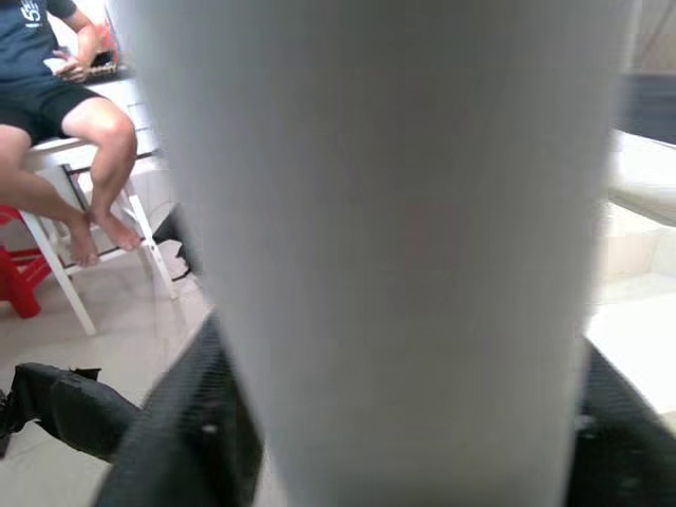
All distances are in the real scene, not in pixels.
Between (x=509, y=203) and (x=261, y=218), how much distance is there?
0.090ft

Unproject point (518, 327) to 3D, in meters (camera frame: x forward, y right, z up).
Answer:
(0.053, 0.022, -0.010)

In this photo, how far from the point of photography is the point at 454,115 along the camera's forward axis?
0.135 feet

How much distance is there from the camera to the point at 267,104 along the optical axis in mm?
43

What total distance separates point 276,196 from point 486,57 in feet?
0.08

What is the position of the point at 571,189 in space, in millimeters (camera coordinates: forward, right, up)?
(47, 26, 7)

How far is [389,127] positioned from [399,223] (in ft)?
0.03

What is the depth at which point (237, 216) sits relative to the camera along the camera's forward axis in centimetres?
5.1

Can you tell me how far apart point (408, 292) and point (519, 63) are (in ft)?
0.09

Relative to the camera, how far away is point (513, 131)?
0.04m

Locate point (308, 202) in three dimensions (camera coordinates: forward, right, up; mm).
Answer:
(47, -3, 5)

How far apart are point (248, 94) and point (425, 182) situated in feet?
0.07

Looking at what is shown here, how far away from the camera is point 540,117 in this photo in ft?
0.14

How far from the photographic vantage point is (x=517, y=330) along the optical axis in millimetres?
53

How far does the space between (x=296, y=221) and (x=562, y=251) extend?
0.103ft

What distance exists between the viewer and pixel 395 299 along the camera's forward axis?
0.166 ft

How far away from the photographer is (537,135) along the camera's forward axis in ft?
0.14

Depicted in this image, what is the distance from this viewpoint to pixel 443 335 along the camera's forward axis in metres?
0.05
